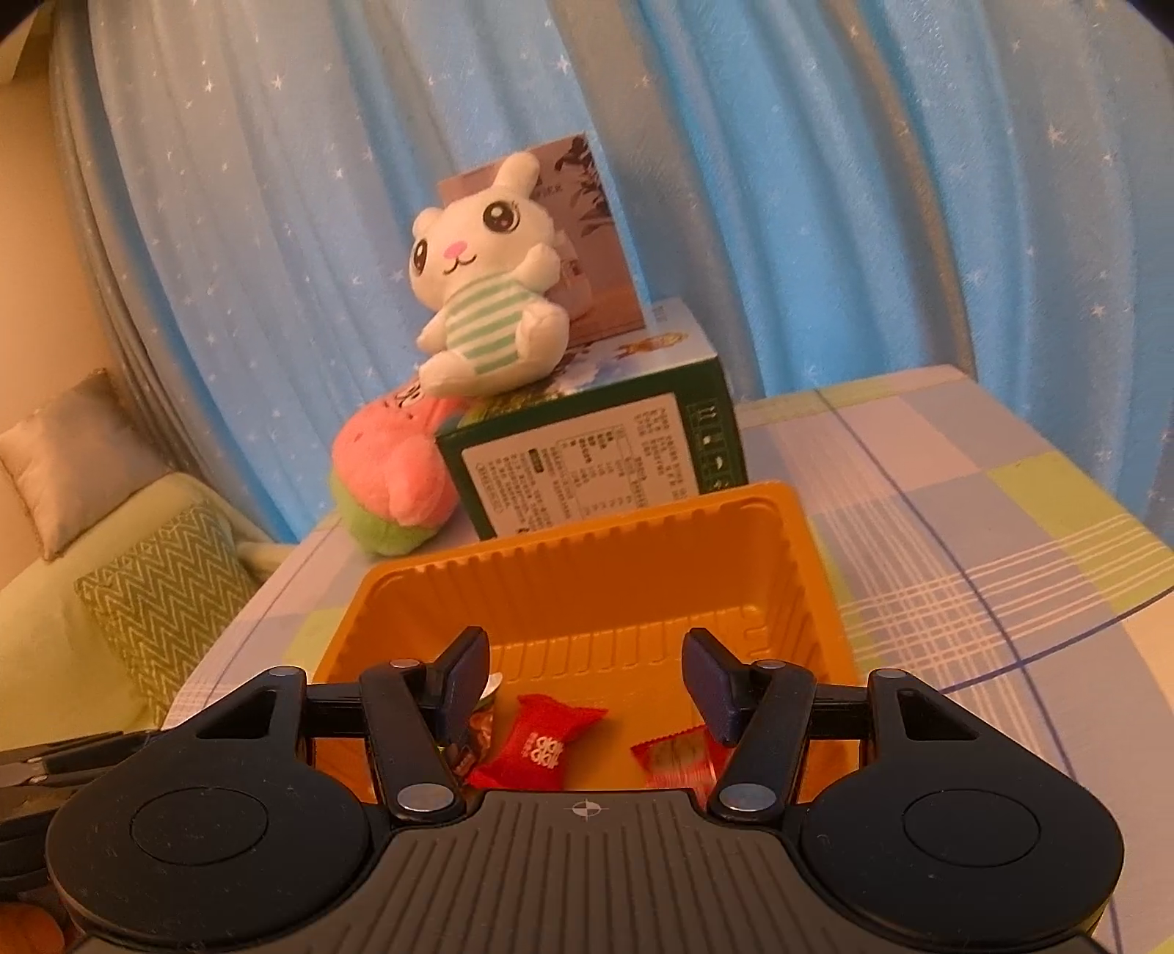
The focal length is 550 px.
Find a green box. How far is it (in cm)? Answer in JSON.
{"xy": [633, 425], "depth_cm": 35.9}
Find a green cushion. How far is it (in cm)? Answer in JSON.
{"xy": [161, 601], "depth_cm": 89.3}
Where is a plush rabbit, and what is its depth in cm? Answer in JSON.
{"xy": [483, 256], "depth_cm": 35.5}
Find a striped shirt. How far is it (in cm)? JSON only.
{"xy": [483, 316], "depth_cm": 36.4}
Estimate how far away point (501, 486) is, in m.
0.389
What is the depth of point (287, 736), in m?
0.065
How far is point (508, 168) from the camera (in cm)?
37.3
